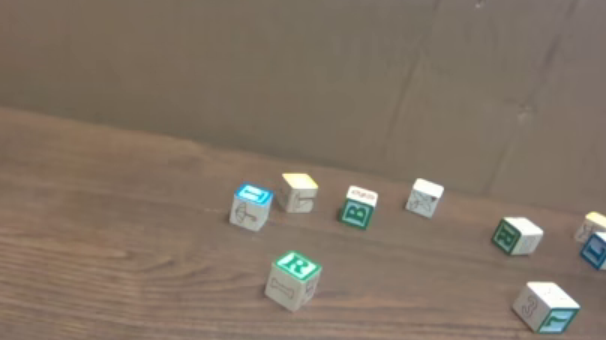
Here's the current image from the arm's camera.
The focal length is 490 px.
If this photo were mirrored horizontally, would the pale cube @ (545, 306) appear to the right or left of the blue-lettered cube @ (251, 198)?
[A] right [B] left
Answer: [B]
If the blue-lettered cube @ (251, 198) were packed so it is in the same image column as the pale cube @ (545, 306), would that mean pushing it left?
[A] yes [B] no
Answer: [B]
